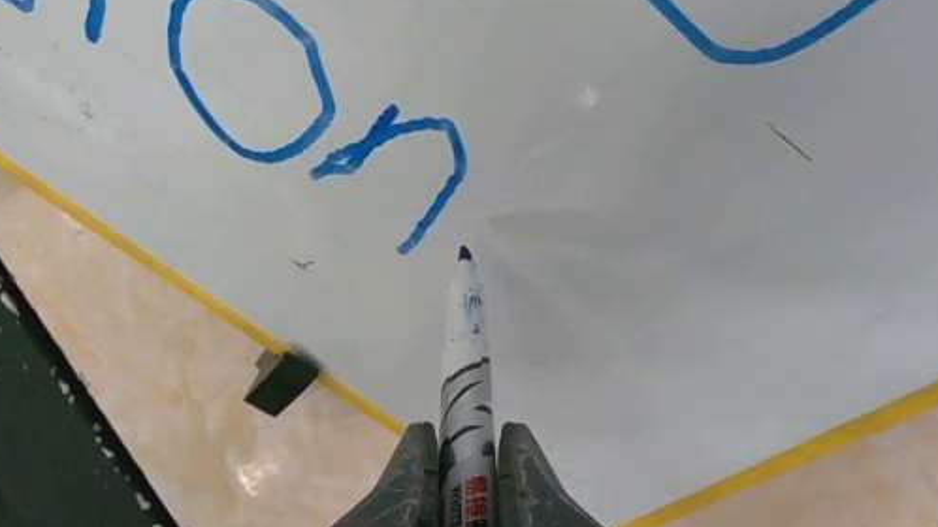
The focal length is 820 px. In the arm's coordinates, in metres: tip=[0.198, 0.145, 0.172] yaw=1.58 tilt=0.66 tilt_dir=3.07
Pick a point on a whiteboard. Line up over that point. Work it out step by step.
Whiteboard: pixel (829, 117)
Going straight down, the gripper lands at: (459, 293)
Gap right in the picture ≈ 0.065 m
Gap up in the picture ≈ 0.058 m
Picture right, in the arm's axes = (cos(yaw), sin(yaw)) = (cos(1.58), sin(1.58)) = (-0.009, 1.000)
Picture up, in the arm's axes = (-sin(yaw), cos(yaw)) = (-1.000, -0.009)
Move = gap right × picture right + gap up × picture up = 0.065 × (-0.009, 1.000) + 0.058 × (-1.000, -0.009) = (-0.059, 0.064) m
Target = tip + move = (0.198, 0.145) + (-0.059, 0.064) = (0.139, 0.209) m
Length of the move = √((-0.059)² + 0.064²) = 0.087 m
Lined up to begin with (within 0.02 m)? 0.087 ≥ 0.02, so no
